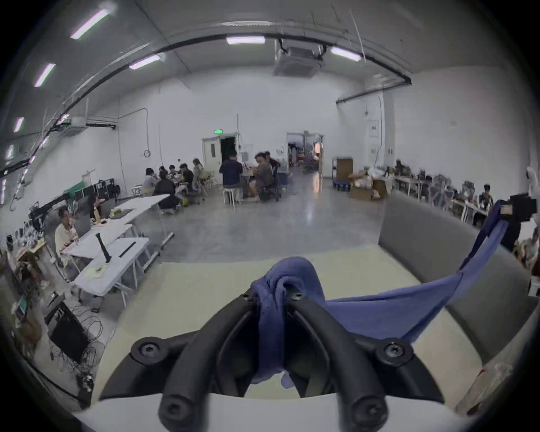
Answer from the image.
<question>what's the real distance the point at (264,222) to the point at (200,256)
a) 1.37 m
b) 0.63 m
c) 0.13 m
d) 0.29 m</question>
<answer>a</answer>
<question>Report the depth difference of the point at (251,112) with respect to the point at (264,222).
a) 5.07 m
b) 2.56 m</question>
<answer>b</answer>
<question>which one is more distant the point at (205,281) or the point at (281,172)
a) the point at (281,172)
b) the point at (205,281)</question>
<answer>a</answer>
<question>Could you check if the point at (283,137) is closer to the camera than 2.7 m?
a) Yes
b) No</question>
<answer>b</answer>
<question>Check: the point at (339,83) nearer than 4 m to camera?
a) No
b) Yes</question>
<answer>a</answer>
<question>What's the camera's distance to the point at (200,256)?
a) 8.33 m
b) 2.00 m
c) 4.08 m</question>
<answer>b</answer>
